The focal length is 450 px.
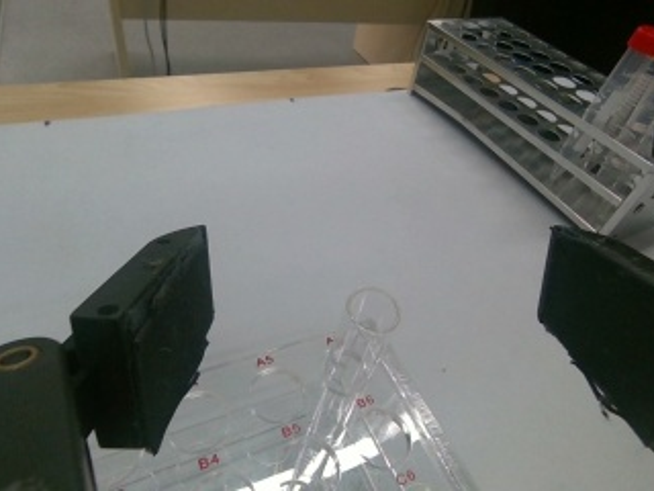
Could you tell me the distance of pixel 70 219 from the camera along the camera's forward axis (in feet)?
0.877

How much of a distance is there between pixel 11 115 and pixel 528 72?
1.402 ft

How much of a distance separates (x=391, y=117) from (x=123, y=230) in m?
0.263

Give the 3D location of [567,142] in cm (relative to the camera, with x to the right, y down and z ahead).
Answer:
(18.2, -7.8, 33.3)

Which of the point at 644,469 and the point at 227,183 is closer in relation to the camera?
the point at 644,469

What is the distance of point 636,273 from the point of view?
75mm

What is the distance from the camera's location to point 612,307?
0.261 ft

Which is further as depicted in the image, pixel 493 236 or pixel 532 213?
pixel 532 213

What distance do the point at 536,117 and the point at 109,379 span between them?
1.249 feet

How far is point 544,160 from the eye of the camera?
360mm

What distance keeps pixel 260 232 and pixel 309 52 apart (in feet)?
7.106

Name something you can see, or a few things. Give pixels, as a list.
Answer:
- clear well plate (246, 408)

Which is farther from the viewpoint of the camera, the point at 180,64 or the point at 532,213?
the point at 180,64

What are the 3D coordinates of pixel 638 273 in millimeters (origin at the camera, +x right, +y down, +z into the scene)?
(53, 5, 75)

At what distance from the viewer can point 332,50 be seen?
2.285 meters

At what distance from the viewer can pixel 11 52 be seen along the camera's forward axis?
1.778m

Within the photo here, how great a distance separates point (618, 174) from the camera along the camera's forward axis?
303mm

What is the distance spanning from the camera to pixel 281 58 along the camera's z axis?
2117 mm
